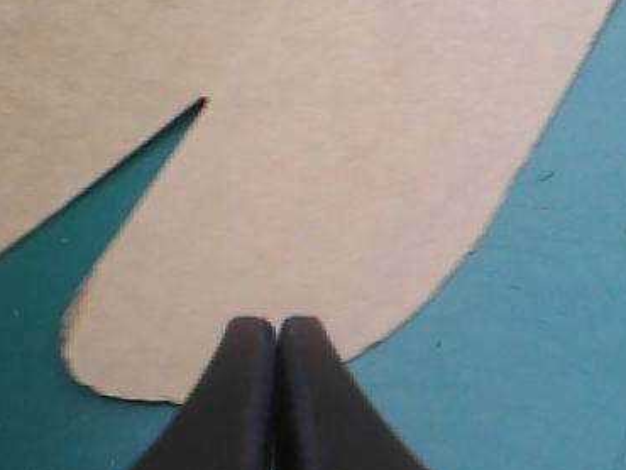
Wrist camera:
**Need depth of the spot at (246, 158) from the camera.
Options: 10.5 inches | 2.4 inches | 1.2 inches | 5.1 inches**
10.5 inches

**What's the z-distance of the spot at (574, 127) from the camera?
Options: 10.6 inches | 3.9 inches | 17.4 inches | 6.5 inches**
10.6 inches

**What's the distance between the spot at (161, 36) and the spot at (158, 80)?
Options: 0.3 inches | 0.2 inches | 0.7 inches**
0.7 inches

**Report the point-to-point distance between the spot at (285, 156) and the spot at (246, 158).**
0.5 inches.

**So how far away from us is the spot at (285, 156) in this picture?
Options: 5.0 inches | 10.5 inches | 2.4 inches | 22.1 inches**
10.5 inches

